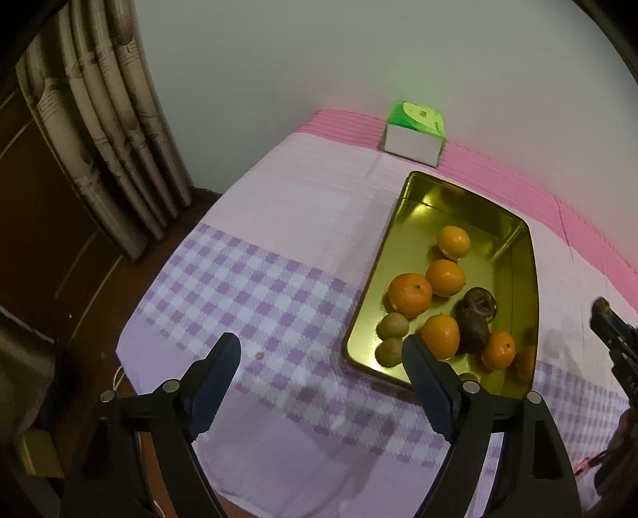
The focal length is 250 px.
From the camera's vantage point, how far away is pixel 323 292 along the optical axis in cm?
23.2

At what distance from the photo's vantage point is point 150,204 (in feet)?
2.609

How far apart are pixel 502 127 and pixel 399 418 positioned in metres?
0.508

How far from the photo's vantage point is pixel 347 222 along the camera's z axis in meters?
0.278

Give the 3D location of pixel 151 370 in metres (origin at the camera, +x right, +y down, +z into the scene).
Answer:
(-0.168, 0.101, 0.187)

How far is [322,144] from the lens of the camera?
0.373m

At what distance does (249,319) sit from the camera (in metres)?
0.219

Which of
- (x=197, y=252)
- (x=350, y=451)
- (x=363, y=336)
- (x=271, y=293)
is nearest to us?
(x=350, y=451)

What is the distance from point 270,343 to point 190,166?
37.91 inches

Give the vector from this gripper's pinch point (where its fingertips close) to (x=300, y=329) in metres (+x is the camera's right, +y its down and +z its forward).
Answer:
(-0.017, 0.019, 0.083)

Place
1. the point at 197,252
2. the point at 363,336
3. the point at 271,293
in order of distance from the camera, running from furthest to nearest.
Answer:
the point at 197,252 > the point at 271,293 > the point at 363,336

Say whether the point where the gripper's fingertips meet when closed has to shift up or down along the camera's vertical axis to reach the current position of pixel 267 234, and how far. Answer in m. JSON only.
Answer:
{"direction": "up", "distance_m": 0.074}

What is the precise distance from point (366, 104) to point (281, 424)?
547 millimetres

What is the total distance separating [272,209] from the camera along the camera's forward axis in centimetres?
29.0

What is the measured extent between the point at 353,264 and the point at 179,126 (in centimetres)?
87.0

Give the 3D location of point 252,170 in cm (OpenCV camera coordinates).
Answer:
(-10.1, -14.7, 33.6)

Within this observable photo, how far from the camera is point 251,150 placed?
666 millimetres

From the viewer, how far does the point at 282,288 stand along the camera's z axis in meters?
0.235

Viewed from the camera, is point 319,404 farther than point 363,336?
No

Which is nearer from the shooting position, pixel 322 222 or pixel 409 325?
pixel 409 325

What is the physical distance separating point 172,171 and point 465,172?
1.006 metres

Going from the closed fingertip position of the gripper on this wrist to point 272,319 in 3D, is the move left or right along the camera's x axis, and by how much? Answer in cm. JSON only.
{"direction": "left", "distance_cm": 4.4}

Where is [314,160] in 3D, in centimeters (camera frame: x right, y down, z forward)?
(-0.9, -16.4, 34.6)

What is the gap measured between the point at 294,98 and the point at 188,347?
0.549 m

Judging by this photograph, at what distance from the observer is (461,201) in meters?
0.263

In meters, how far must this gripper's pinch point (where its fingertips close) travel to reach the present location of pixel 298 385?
0.088

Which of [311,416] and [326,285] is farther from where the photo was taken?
[326,285]
